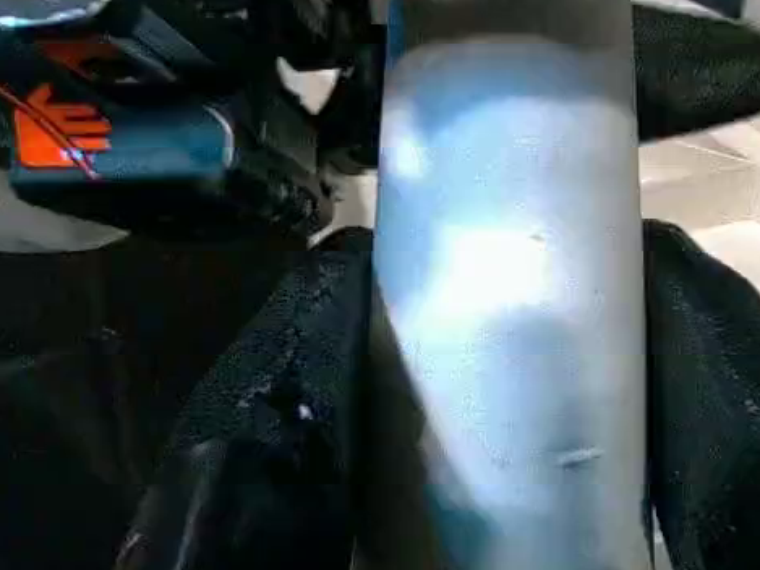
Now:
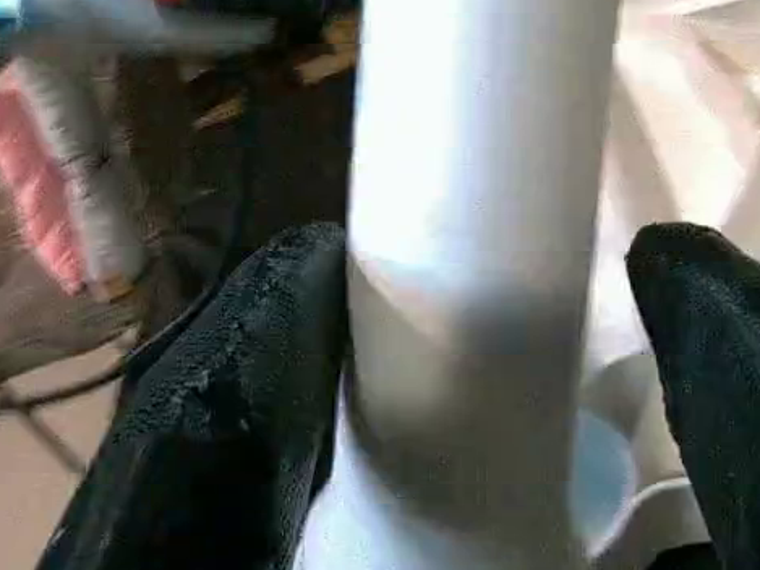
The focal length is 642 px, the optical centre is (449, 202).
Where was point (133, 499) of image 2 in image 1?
on the gripper
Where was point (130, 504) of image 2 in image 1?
on the gripper
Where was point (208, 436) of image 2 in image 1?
on the gripper
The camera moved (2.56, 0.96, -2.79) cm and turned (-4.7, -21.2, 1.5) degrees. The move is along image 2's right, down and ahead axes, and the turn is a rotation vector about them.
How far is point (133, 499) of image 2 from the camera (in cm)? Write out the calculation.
In image 1: it moves with the camera, so can't triangulate
Depth ~ 5.6 cm
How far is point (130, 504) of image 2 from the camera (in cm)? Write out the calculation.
In image 1: it moves with the camera, so can't triangulate
Depth ~ 5.5 cm
